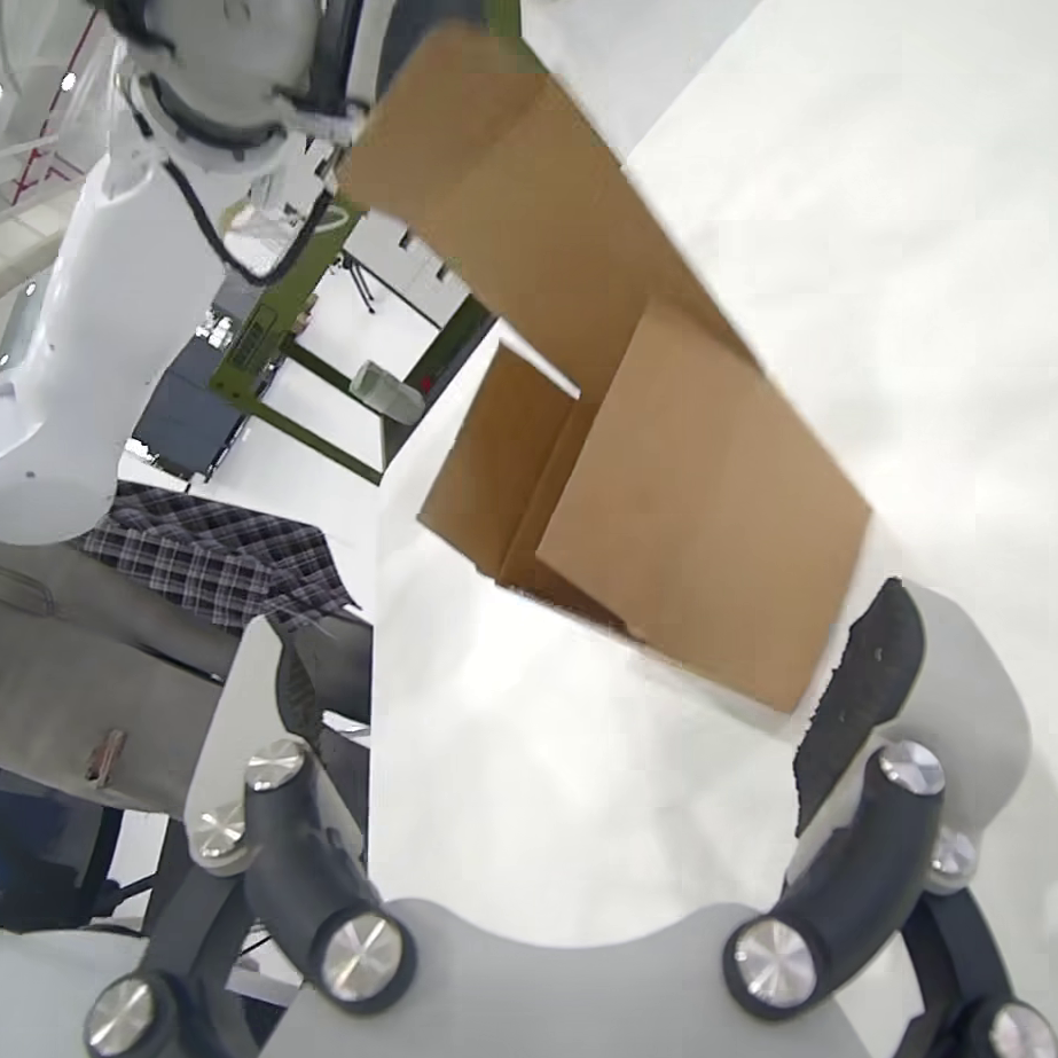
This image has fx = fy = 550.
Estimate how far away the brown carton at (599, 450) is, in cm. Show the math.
True size ≈ 18.7 cm
Edge pixels: (368, 130), (786, 709)
Apparent size = √((786 − 368)² + (709 − 130)²) = 714 px
Depth = focal length × true size / apparent size = 550 × 18.7 / 714 = 14.4 cm
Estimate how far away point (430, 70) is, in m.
0.100
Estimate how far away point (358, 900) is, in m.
0.067
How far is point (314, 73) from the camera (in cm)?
20.0
